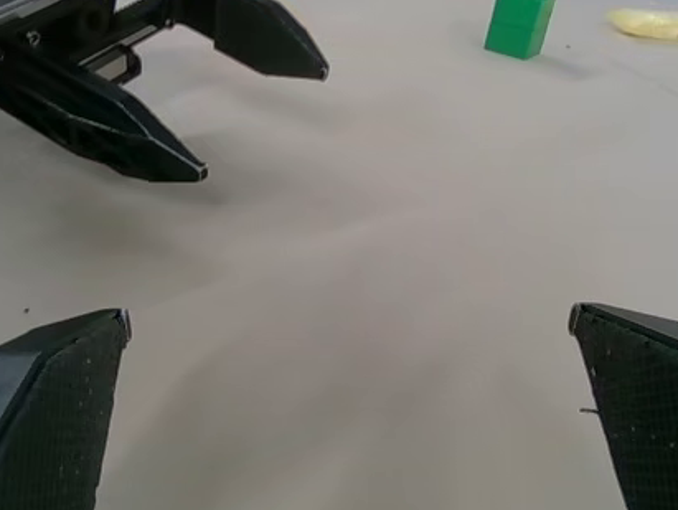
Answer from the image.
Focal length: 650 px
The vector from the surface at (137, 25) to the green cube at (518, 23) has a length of 27.9 cm.
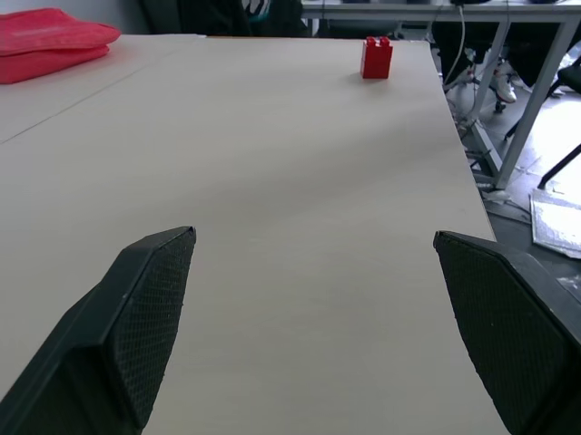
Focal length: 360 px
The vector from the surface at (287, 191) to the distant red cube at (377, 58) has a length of 29.2 cm.
